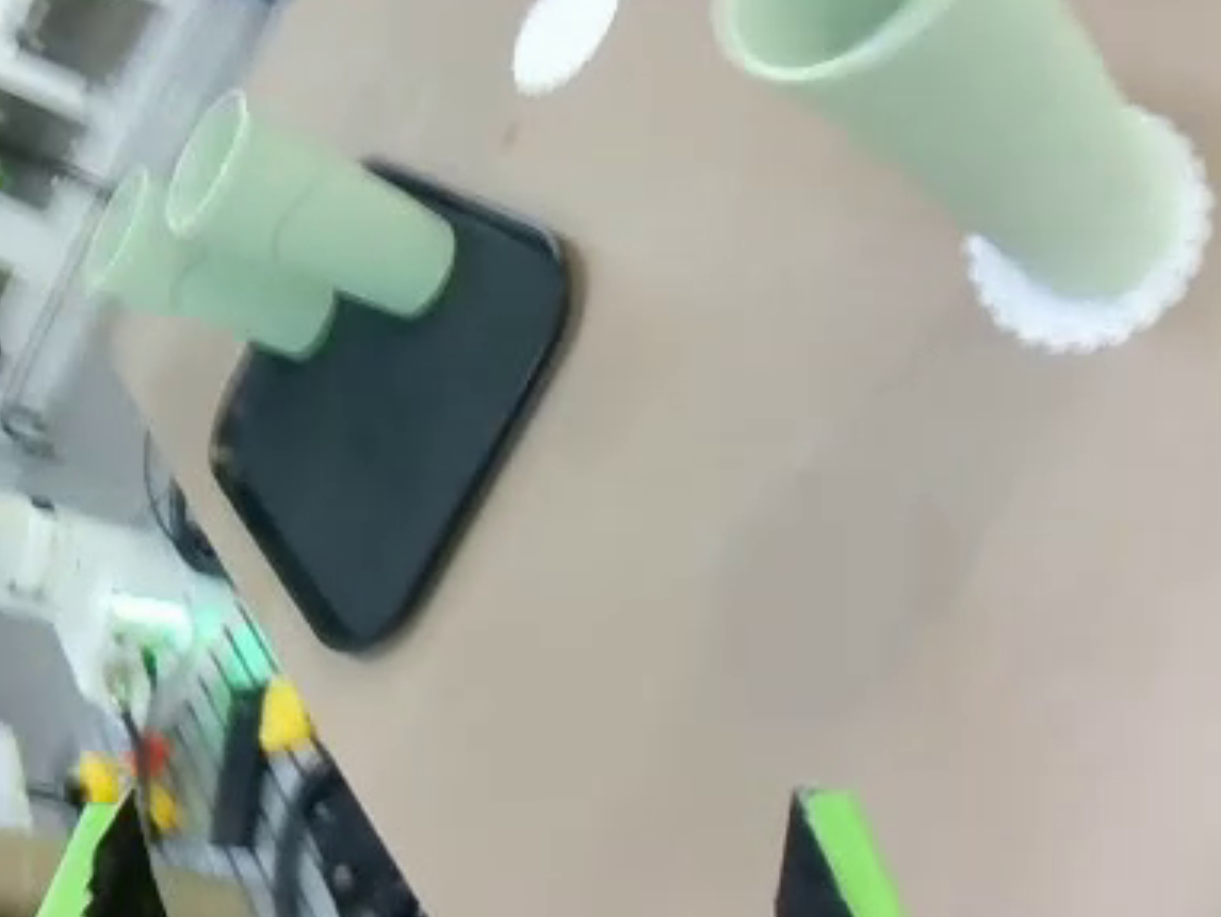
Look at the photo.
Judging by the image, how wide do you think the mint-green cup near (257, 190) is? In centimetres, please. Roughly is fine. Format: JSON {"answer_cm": 7}
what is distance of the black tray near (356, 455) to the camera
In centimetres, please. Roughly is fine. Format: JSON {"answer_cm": 71}
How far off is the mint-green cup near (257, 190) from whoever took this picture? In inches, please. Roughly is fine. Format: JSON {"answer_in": 24}
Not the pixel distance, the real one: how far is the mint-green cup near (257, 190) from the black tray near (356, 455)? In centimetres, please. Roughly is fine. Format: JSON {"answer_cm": 18}
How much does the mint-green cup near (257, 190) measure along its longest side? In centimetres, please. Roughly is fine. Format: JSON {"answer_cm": 18}
